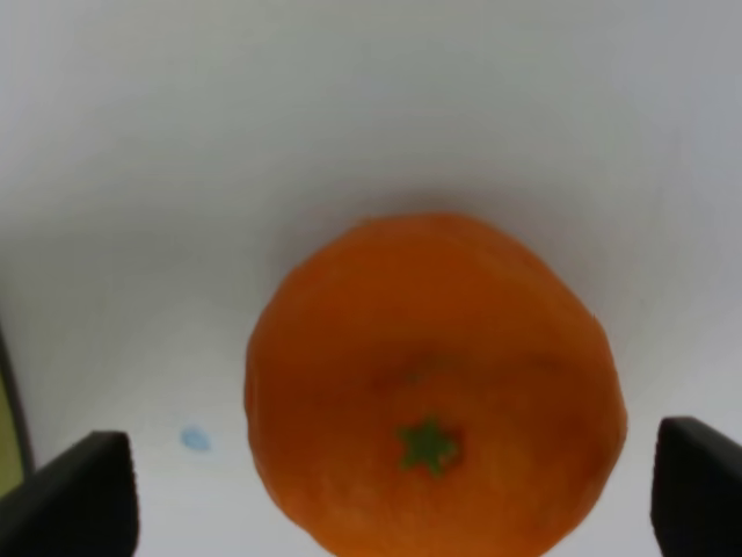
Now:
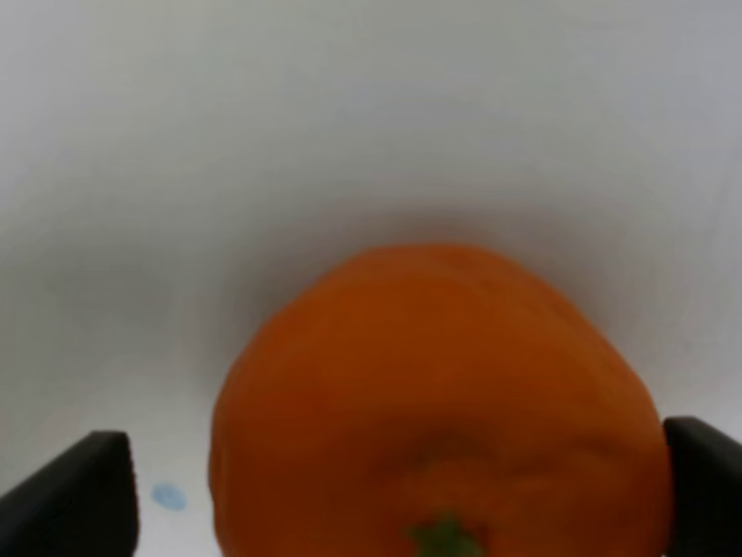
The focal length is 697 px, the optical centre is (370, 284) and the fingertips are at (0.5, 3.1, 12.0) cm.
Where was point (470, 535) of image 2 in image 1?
[447, 437]
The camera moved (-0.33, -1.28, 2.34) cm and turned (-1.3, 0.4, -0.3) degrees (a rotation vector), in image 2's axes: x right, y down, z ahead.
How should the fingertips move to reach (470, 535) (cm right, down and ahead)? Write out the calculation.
Same point in image 1: (447, 437)
Lens distortion: small
Without the rotation = (447, 437) rotated by (1.3, -0.4, 0.3) degrees = (441, 421)
Parallax in y = 421 − 535 = -114 px
Pixels from centre = 421 − 284 = 137 px
Depth = (focal length × move down − pixels from centre × move ahead) / parallax = (697 × (-1.28) − 137 × 2.34) / (-114) = (-892.16 − 320.58) / (-114) = -1212.74 / (-114) = 10.6 cm
Right of the camera = (x − centre x) × depth / focal length = (470 − 370) × 10.6 / 697 = 1.5 cm
Down from the camera = (y − centre y) × depth / focal length = (535 − 284) × 10.6 / 697 = 3.8 cm
Offset = (right, down, depth) − fingertips = (1.5, 3.8, 10.6) − (0.5, 3.1, 12.0) = (1.0, 0.7, -1.4) cm
Between the fingers? yes
